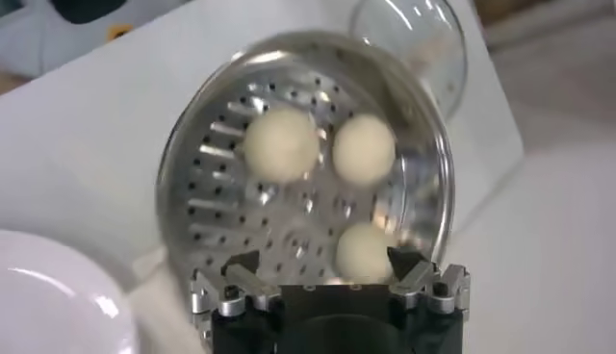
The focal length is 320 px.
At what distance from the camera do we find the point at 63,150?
0.373m

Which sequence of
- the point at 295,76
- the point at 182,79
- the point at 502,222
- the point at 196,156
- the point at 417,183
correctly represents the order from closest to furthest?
the point at 196,156
the point at 295,76
the point at 417,183
the point at 182,79
the point at 502,222

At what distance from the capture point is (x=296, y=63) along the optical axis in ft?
1.100

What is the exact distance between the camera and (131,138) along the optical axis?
1.323ft

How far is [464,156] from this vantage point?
667mm

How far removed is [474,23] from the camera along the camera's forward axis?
2.179 feet

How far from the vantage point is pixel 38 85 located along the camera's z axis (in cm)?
36.2

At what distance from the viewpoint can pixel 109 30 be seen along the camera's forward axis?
0.810m

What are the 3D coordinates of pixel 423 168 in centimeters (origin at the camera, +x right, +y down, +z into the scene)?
(13.5, -1.7, 37.7)

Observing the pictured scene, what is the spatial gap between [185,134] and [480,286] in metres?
0.535

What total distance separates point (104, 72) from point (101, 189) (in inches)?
5.73

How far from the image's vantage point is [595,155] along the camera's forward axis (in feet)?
2.145

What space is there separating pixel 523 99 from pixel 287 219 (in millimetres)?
1021

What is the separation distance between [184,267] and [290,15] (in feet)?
1.344

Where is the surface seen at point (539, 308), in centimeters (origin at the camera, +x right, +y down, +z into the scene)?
(34.1, 18.7, 46.8)

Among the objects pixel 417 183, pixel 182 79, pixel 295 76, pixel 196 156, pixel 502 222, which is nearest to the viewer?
pixel 196 156

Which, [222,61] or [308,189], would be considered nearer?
[308,189]

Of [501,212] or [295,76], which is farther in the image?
[501,212]

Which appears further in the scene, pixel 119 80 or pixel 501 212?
pixel 501 212

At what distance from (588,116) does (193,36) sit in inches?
35.68

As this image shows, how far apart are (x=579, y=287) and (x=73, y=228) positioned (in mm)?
695

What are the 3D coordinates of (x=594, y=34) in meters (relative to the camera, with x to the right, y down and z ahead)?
(1.002, -0.525, 1.111)

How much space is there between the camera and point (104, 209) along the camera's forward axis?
15.49 inches
